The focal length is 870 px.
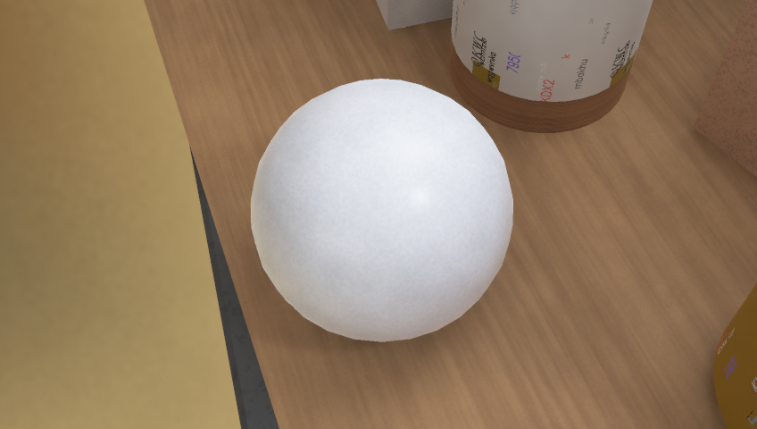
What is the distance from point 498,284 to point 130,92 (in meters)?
1.272

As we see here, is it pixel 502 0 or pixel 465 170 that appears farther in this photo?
pixel 502 0

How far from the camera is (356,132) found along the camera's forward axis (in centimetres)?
19.5

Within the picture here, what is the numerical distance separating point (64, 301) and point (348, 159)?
1.100 m

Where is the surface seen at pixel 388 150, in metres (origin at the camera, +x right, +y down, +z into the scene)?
(0.002, -0.014, 0.192)

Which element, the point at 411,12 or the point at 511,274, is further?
the point at 411,12

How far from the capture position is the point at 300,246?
19.6 cm

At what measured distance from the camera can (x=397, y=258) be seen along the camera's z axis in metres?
0.191

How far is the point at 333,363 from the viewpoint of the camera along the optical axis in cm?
23.5

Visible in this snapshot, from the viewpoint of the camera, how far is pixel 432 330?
21.4cm

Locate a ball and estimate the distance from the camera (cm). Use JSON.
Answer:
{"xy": [381, 210], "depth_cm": 19.0}

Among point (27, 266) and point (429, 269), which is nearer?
point (429, 269)

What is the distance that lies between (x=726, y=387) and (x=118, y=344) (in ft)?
3.434

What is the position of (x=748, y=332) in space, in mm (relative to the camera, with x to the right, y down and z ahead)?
(86, 27, 202)

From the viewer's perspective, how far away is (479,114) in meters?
0.285

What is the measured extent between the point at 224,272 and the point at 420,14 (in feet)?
0.387

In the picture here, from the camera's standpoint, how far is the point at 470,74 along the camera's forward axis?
277 mm

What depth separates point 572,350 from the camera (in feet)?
0.775
